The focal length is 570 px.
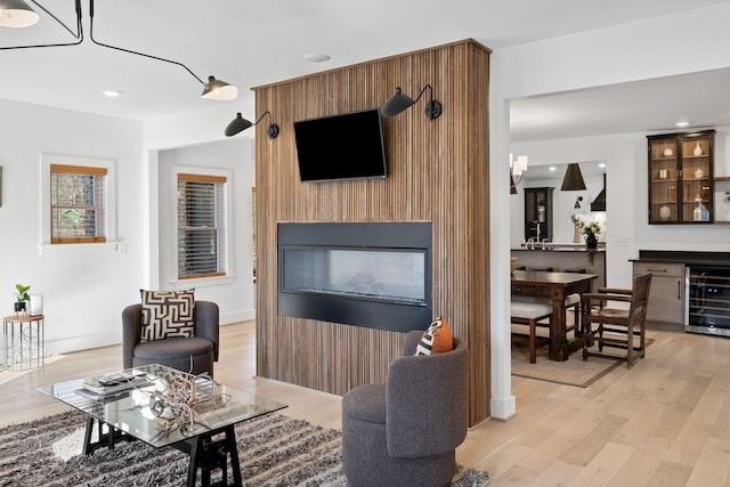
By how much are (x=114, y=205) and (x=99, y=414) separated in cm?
401

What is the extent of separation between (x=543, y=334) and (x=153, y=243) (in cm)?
460

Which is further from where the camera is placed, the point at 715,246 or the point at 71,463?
the point at 715,246

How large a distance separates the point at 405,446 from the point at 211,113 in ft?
13.8

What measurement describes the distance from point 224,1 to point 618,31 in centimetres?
226

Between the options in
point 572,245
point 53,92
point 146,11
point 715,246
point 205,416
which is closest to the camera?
point 205,416

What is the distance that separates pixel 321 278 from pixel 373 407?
6.07ft

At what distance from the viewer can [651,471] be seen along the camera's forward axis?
304 cm

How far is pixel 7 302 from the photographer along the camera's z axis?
5477 millimetres

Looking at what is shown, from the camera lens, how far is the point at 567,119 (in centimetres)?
653

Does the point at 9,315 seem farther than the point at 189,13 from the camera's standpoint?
Yes

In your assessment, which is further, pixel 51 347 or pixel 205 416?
pixel 51 347

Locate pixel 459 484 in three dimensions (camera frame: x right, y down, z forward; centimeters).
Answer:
(47, 120, 286)

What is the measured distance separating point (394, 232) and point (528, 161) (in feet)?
16.3

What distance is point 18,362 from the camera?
17.9 feet

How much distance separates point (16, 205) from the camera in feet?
18.2

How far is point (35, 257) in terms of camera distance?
568 centimetres

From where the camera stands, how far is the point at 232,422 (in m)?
2.62

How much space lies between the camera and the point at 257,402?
9.52ft

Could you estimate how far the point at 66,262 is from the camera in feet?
19.4

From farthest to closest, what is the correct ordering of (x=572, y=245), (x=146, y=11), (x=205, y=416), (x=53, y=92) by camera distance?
(x=572, y=245), (x=53, y=92), (x=146, y=11), (x=205, y=416)

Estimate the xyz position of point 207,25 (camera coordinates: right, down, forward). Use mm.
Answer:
(-942, -1300, 3414)

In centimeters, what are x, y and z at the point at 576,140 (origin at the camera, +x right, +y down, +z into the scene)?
(295, -143, 797)
